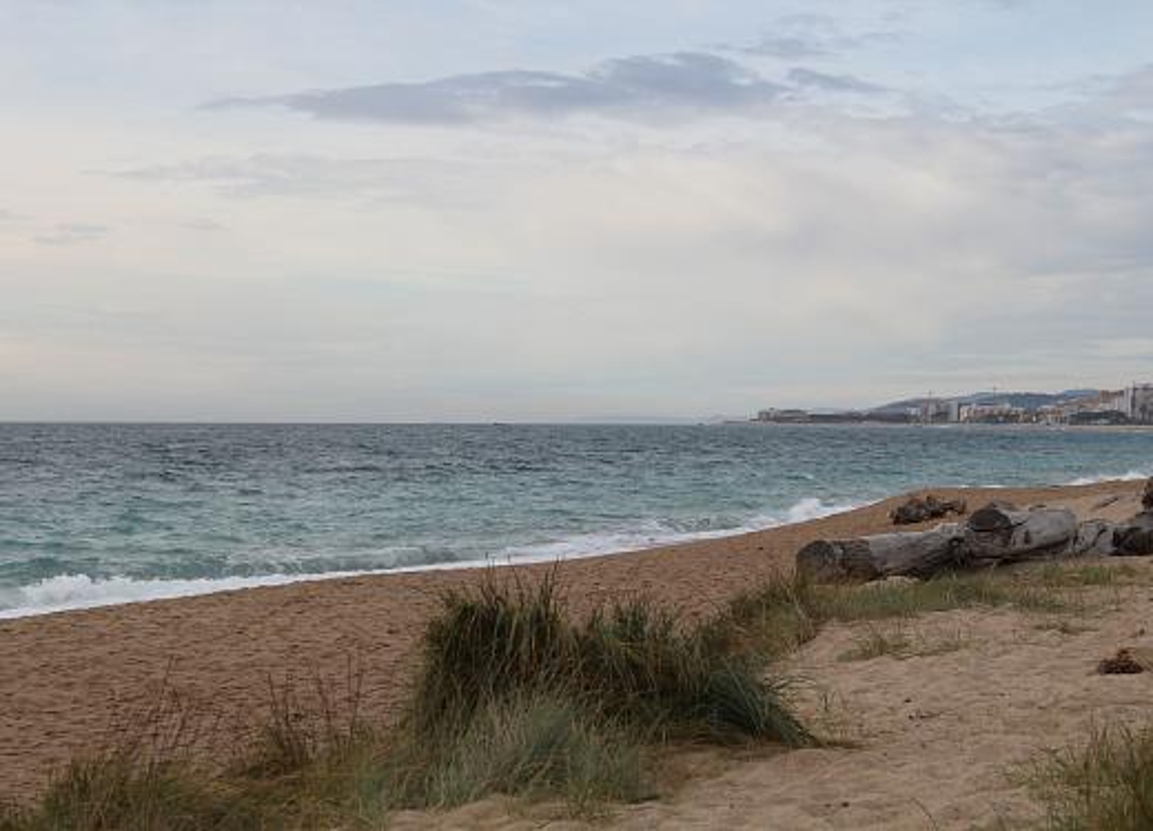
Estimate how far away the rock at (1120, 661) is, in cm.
745.9
